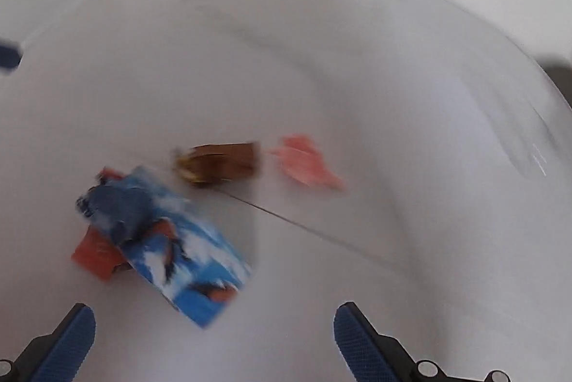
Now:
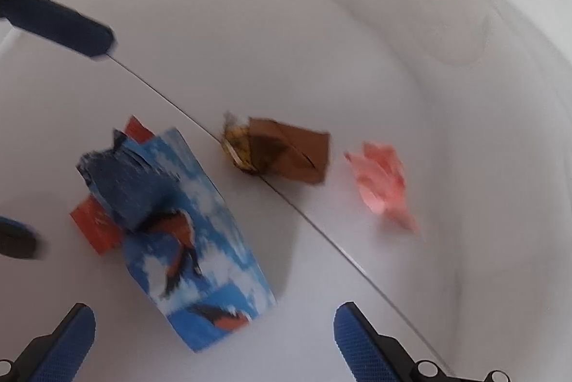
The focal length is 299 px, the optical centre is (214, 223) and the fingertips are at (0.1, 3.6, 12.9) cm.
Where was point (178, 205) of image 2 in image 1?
[159, 215]
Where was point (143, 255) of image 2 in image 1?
[143, 253]
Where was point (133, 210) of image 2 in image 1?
[130, 218]
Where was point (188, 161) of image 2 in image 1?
[157, 186]
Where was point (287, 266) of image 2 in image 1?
[254, 243]
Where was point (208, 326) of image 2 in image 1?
[206, 301]
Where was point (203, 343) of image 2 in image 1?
[205, 318]
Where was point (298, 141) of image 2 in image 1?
[233, 153]
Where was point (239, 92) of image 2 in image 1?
[176, 129]
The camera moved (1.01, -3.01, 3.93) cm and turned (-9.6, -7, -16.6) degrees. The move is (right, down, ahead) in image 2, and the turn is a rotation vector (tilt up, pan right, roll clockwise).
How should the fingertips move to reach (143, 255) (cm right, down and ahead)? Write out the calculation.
Match in image 1: (143, 253)
Lens distortion: small
Corrected for the turn = (143, 253) rotated by (9.6, 7, 16.6) degrees = (182, 187)
Shift in y = 187 - 255 = -68 px
Pixels from centre = 187 - 223 = -36 px
Depth = (focal length * move down - pixels from centre * move ahead) / shift = (299 * (-3.01) - (-36) * 3.93) / (-68) = (-899.99 - (-141.48)) / (-68) = -758.51 / (-68) = 11.2 cm
Right of the camera = (x - centre x) * depth / focal length = (143 - 214) * 11.2 / 299 = -2.7 cm
Down from the camera = (y - centre y) * depth / focal length = (255 - 223) * 11.2 / 299 = 1.2 cm
Offset = (right, down, depth) - fingertips = (-2.7, 1.2, 11.2) - (0.1, 3.6, 12.9) = (-2.8, -2.4, -1.7) cm
Would the fingertips close on that exact spot? no
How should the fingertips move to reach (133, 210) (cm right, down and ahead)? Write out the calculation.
Match in image 1: (130, 218)
Lens distortion: small
Corrected for the turn = (130, 218) rotated by (9.6, 7, 16.6) degrees = (179, 150)
Shift in y = 150 - 210 = -60 px
Pixels from centre = 150 - 223 = -73 px
Depth = (focal length * move down - pixels from centre * move ahead) / shift = (299 * (-3.01) - (-73) * 3.93) / (-60) = (-899.99 - (-286.89)) / (-60) = -613.1 / (-60) = 10.2 cm
Right of the camera = (x - centre x) * depth / focal length = (133 - 214) * 10.2 / 299 = -2.8 cm
Down from the camera = (y - centre y) * depth / focal length = (210 - 223) * 10.2 / 299 = -0.4 cm
Offset = (right, down, depth) - fingertips = (-2.8, -0.4, 10.2) - (0.1, 3.6, 12.9) = (-2.9, -4.0, -2.7) cm
Would the fingertips close on that exact spot? no
